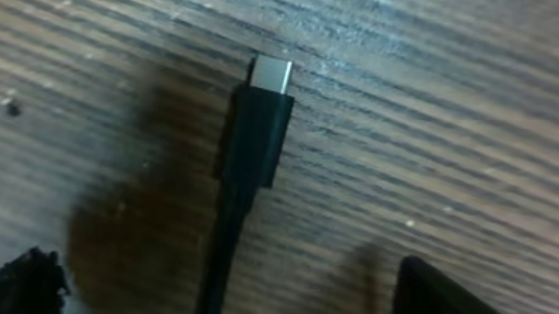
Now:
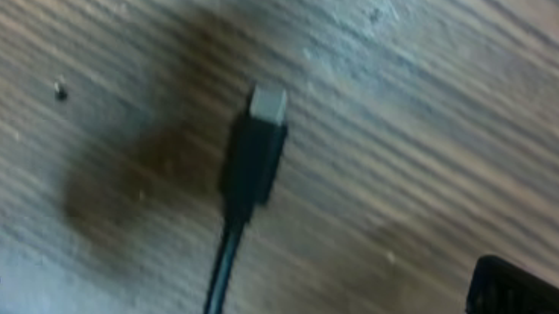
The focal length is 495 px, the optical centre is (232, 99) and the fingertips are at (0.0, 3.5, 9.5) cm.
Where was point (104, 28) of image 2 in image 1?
[48, 27]
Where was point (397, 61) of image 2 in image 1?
[372, 7]
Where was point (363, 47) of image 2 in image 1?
out of view
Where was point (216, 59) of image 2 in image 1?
[178, 40]
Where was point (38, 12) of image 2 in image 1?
out of view
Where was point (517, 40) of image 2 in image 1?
out of view
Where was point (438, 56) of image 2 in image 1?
out of view
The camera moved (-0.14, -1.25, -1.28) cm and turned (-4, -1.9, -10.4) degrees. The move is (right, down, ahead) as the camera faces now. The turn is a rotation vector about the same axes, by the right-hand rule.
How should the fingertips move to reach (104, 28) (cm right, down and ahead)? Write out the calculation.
Same point in image 1: (48, 27)
Lens distortion: small
Without the rotation = (48, 27) rotated by (4, 1.9, 10.4) degrees = (83, -38)
Parallax in y = -38 - 28 = -66 px
Pixels from centre = -38 - 99 = -137 px
Depth = (focal length * move down - pixels from centre * move ahead) / parallax = (495 * (-1.25) - (-137) * (-1.28)) / (-66) = (-618.75 - 175.36) / (-66) = -794.11 / (-66) = 12.0 cm
Right of the camera = (x - centre x) * depth / focal length = (104 - 232) * 12.0 / 495 = -3.1 cm
Down from the camera = (y - centre y) * depth / focal length = (28 - 99) * 12.0 / 495 = -1.7 cm
From the fingertips = (right, down, depth) - fingertips = (-3.1, -1.7, 12.0) - (0.0, 3.5, 9.5) = (-3.1, -5.2, 2.5) cm
Is that point where the fingertips would close? no
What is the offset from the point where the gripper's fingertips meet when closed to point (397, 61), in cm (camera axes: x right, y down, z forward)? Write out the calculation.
Same point in image 1: (372, 7)
Lens distortion: small
Without the rotation = (372, 7) rotated by (4, 1.9, 10.4) degrees = (410, -1)
Parallax in y = -1 - 61 = -62 px
Pixels from centre = -1 - 99 = -100 px
Depth = (focal length * move down - pixels from centre * move ahead) / parallax = (495 * (-1.25) - (-100) * (-1.28)) / (-62) = (-618.75 - 128) / (-62) = -746.75 / (-62) = 12.0 cm
Right of the camera = (x - centre x) * depth / focal length = (397 - 232) * 12.0 / 495 = 4.0 cm
Down from the camera = (y - centre y) * depth / focal length = (61 - 99) * 12.0 / 495 = -0.9 cm
From the fingertips = (right, down, depth) - fingertips = (4.0, -0.9, 12.0) - (0.0, 3.5, 9.5) = (4.0, -4.4, 2.5) cm
Is that point where the fingertips would close? no
